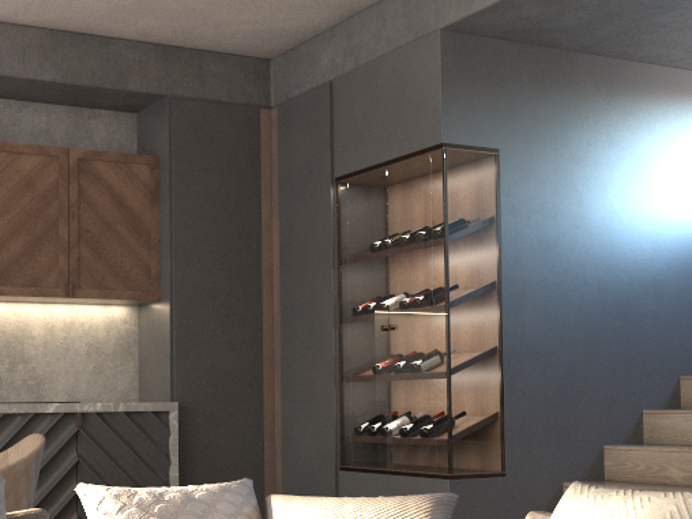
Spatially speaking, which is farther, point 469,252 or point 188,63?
point 188,63

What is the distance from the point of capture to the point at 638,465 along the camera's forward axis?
6.09 m

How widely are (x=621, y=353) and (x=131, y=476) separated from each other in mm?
2745

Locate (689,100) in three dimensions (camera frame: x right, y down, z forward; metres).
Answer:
(1.89, -0.87, 6.89)

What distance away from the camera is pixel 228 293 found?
713cm

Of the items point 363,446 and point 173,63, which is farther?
point 173,63

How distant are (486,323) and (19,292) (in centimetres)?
260

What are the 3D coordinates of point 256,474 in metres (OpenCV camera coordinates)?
(-0.53, 1.28, 7.10)

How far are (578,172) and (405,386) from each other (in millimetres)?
1439

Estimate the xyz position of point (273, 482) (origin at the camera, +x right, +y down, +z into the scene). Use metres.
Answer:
(-0.44, 1.34, 7.15)

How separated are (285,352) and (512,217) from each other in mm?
1729

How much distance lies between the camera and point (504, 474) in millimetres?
5938

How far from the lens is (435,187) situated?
6.00 metres

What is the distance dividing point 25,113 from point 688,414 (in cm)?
410

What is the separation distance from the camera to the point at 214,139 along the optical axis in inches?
283

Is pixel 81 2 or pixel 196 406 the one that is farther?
pixel 196 406

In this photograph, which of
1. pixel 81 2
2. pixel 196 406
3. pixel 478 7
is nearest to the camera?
pixel 478 7

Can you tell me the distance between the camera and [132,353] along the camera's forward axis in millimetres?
7302

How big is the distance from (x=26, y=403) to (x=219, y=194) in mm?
1736

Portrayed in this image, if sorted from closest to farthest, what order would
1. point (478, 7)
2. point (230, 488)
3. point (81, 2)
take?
point (230, 488) < point (478, 7) < point (81, 2)

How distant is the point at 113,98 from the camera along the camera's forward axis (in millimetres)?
7138

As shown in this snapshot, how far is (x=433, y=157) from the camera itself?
6023 millimetres

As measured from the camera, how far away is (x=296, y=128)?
23.5ft
